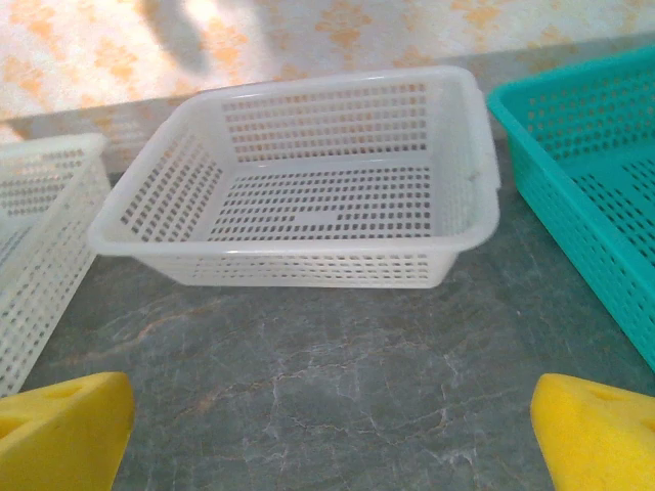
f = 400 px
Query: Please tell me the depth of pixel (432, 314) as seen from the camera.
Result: Along the camera's viewing axis, pixel (432, 314) is 355 millimeters out.
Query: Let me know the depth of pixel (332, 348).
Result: Pixel (332, 348) is at a depth of 351 millimeters.
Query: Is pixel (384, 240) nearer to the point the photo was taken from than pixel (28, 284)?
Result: Yes.
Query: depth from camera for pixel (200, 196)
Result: The scene depth at pixel (200, 196) is 483 millimeters.
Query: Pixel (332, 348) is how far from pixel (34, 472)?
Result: distance from pixel (34, 472) to pixel (332, 348) is roughly 296 millimeters
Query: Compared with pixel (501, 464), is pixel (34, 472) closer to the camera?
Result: Yes.
